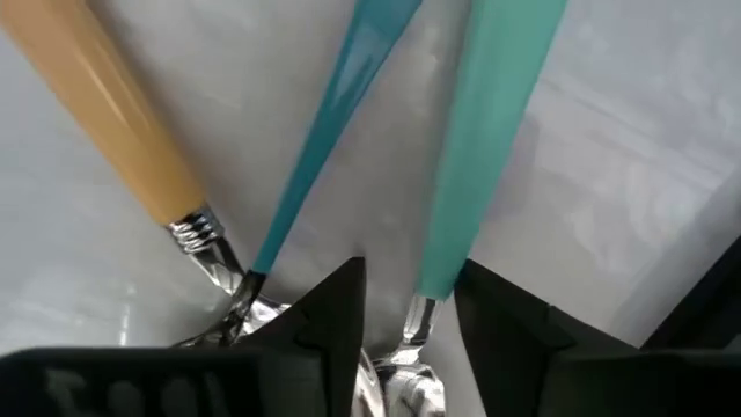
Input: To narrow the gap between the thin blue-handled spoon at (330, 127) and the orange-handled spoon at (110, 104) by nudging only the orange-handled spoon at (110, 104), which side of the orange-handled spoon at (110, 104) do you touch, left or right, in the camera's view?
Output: Left
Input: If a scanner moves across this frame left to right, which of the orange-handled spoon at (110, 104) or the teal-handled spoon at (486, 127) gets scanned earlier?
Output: The orange-handled spoon
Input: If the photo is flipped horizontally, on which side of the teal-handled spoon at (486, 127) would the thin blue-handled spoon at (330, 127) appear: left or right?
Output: Right
